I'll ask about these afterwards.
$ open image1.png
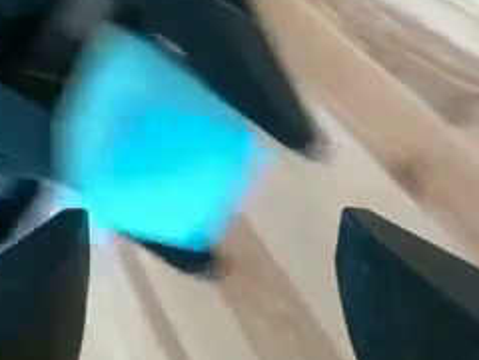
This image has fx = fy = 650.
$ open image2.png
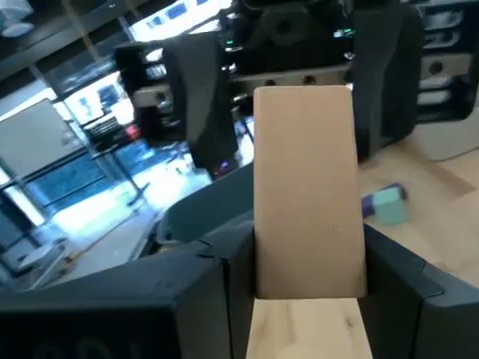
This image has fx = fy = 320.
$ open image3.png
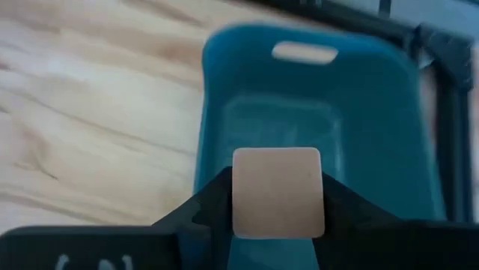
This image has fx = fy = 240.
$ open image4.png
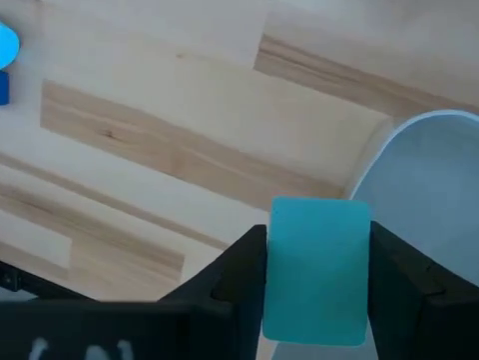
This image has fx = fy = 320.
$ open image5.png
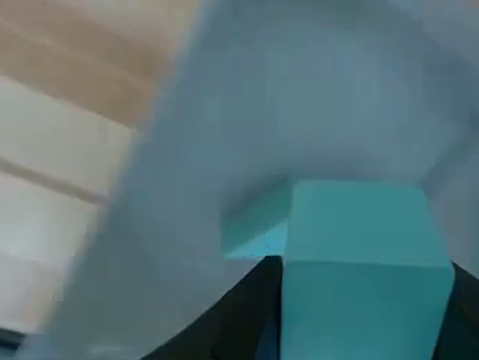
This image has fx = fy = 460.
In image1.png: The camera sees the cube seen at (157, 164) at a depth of 146 millimetres.
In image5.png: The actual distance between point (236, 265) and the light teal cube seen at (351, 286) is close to 176 millimetres.
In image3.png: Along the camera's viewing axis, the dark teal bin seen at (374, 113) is 183 millimetres out.
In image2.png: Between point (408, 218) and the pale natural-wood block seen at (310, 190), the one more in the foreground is the pale natural-wood block seen at (310, 190).
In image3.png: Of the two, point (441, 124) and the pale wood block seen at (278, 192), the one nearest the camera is the pale wood block seen at (278, 192).
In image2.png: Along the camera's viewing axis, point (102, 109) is 3943 millimetres out.
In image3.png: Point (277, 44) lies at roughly 170 millimetres from the camera.
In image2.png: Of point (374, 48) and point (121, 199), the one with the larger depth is point (121, 199).
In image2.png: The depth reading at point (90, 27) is 3722 millimetres.
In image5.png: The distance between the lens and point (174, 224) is 239 millimetres.
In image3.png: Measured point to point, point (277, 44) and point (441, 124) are 197 millimetres apart.
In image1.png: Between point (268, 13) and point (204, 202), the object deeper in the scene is point (268, 13).
